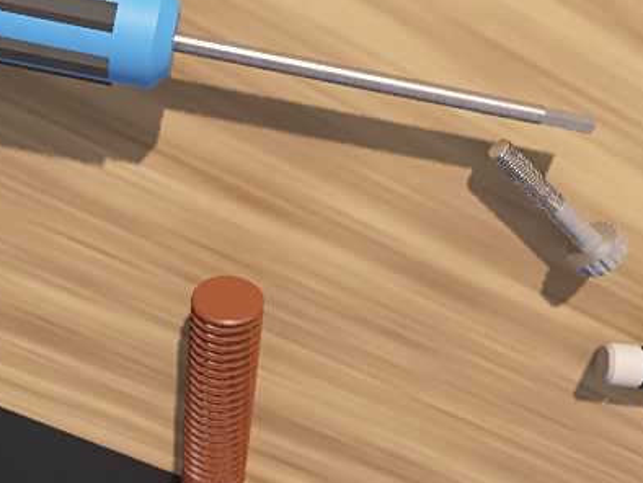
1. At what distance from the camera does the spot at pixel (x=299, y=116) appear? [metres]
0.187 m.
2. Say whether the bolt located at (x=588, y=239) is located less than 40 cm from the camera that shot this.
yes
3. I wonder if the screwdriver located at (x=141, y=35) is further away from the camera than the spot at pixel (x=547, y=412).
no
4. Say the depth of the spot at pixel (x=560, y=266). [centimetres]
About 21.1 cm.
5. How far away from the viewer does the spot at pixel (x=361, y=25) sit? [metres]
0.176 m or so.
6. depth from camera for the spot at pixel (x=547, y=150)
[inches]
The spot at pixel (x=547, y=150) sits about 7.6 in away.
